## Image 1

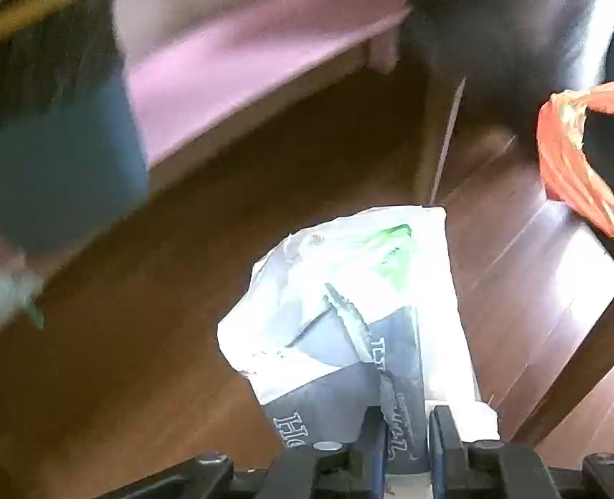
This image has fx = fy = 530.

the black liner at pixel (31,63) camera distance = 425 mm.
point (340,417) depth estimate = 126 mm.
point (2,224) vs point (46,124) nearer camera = Point (46,124).
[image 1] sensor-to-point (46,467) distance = 678 mm.
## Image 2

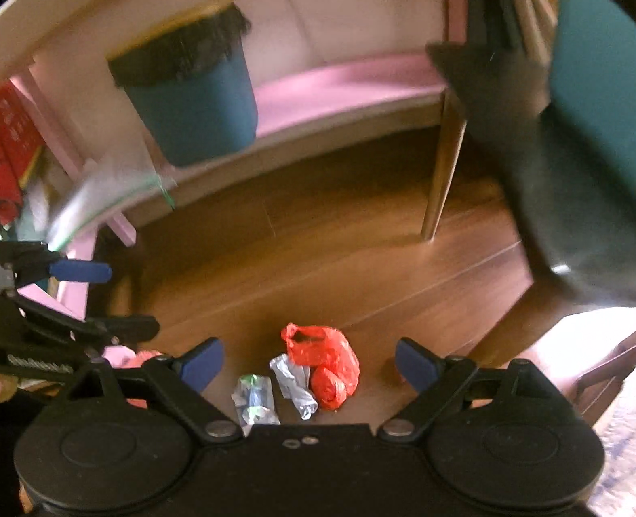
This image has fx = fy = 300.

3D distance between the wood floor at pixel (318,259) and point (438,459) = 625 mm.
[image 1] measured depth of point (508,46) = 450 mm.
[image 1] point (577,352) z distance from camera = 453 mm.
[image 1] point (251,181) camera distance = 981 mm.
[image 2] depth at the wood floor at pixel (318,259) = 667 mm.
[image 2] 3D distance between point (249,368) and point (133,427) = 547 mm.
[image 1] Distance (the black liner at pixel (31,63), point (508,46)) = 440 mm.
